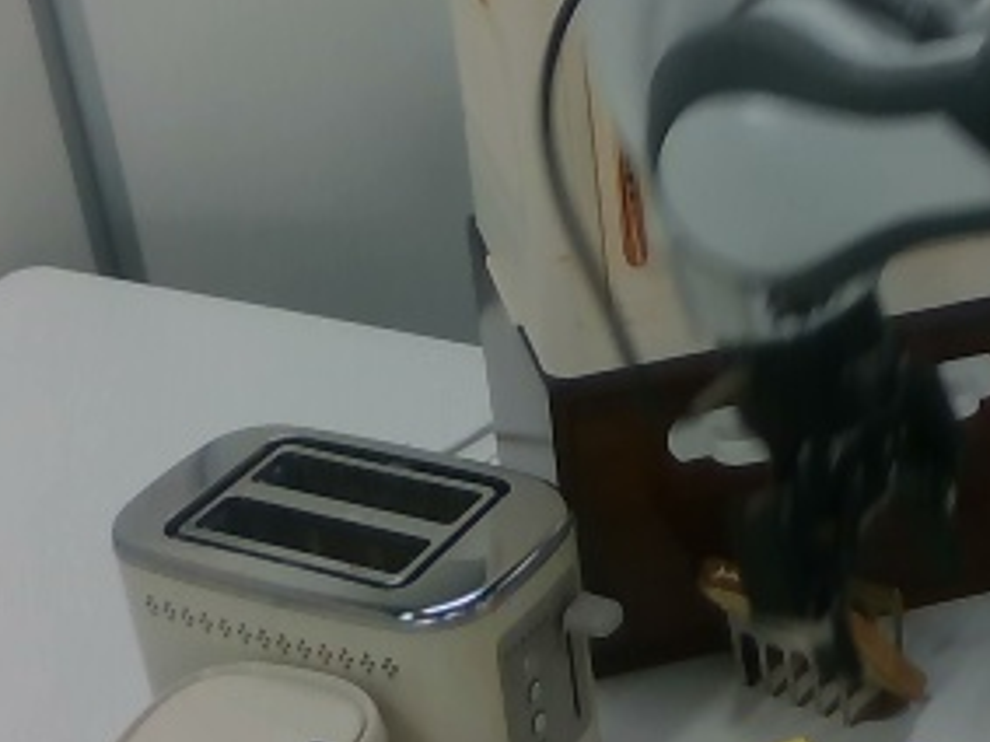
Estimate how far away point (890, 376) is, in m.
0.898
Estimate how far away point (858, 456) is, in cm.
92.8
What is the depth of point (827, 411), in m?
0.887
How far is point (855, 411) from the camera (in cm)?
88.9
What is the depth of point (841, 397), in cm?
88.5
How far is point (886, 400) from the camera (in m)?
0.897
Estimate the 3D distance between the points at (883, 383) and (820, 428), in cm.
3.3
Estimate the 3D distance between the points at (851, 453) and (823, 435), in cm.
3.6
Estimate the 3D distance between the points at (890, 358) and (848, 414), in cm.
3.2
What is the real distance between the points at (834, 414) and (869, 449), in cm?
5.2
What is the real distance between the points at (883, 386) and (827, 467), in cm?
4.3
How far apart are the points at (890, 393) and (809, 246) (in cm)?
19.0
